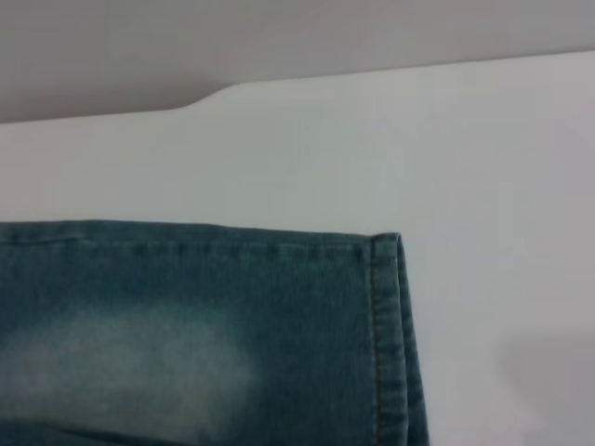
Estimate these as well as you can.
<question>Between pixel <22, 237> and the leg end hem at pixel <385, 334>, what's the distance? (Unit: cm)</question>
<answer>27.2 cm.</answer>
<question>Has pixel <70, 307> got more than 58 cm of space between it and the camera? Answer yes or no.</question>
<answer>No.</answer>
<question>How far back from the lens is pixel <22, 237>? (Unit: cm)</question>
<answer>41.4 cm.</answer>
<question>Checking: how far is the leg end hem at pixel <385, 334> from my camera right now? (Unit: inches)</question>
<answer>12.8 in.</answer>
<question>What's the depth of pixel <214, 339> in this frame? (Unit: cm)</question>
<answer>34.4 cm.</answer>
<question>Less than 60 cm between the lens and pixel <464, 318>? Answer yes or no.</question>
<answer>Yes.</answer>
